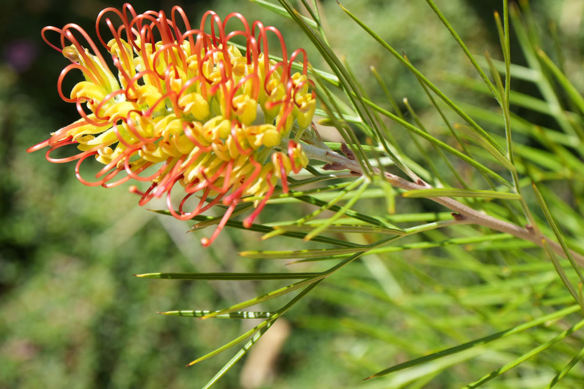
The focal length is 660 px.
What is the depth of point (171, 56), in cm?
20.3
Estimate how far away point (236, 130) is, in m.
0.19
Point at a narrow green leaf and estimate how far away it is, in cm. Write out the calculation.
Position in the image: (479, 340)
Opposite edges: (368, 378), (578, 308)
Size in the image = sqrt((578 - 368)**2 + (378 - 308)**2) = 221 px
True size ~ 8.0 cm
Depth = focal length * true size / size in the image = 660 * 8.0 / 221 = 23.9 cm
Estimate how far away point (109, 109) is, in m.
0.20
